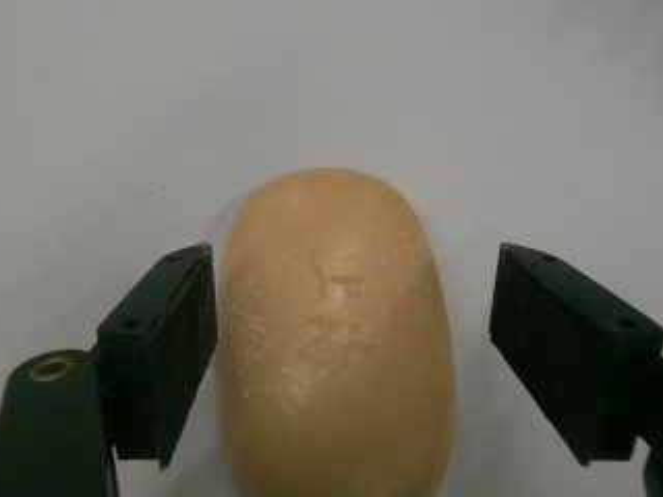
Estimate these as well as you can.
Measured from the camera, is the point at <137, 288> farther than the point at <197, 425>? nope
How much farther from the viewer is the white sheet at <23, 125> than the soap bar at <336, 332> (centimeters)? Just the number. 5.0
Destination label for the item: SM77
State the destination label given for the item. SM77
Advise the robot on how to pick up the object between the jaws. Close the jaws evenly on its two long sides and grip firmly enough that its smooth surface doesn't slip.
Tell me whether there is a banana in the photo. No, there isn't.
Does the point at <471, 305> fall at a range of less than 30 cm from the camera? yep
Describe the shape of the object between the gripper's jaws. It is a rounded, elongated oval.
